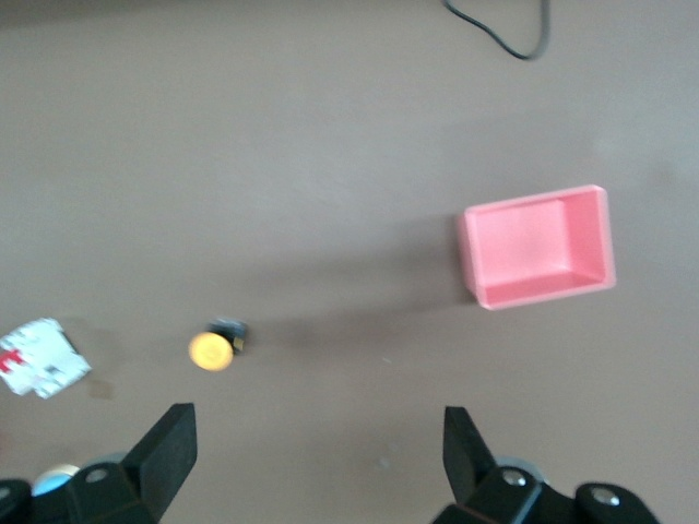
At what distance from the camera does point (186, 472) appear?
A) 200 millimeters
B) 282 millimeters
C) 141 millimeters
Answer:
C
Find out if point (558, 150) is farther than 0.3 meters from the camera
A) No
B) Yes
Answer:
B
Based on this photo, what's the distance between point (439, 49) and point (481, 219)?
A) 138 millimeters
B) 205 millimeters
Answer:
B
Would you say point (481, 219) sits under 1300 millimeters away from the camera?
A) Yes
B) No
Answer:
A
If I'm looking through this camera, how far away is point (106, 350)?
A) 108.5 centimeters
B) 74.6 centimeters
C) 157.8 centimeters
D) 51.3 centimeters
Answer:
D
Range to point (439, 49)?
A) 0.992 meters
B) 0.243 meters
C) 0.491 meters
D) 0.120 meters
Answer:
C
